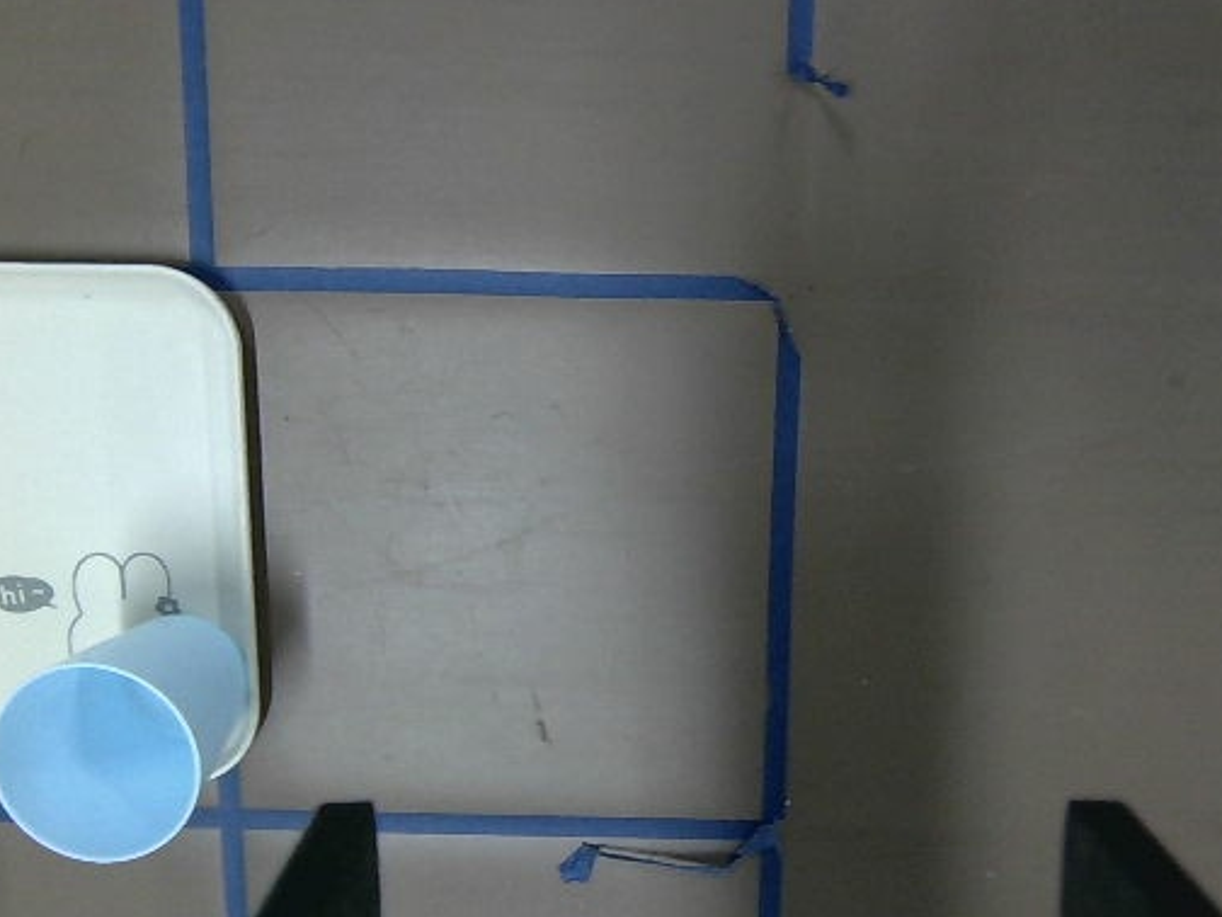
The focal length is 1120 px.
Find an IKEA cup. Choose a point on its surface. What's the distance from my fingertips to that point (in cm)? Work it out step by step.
Where the fingertips would meet: pixel (731, 822), depth ≈ 16.0 cm
IKEA cup: pixel (107, 743), depth ≈ 46.0 cm
Ahead = object depth − fingertip depth = 46.0 − 16.0 = 30.0 cm
Right of the fingertips ≈ -23.2 cm
Down from the fingertips ≈ 7.5 cm
Distance = √(ahead² + right² + down²) = √(30.0² + (-23.2)² + 7.5²) = 38.7 cm
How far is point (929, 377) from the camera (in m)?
0.463
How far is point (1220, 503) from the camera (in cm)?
47.1
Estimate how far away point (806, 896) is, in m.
0.502
